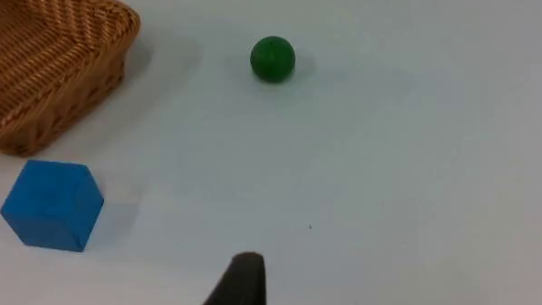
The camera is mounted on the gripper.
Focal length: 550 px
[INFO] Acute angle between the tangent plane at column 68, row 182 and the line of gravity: 77°
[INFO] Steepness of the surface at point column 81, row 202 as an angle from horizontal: 90°
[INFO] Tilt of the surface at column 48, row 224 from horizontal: 88°
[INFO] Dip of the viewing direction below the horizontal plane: 51°
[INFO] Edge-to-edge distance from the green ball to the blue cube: 18.4 centimetres
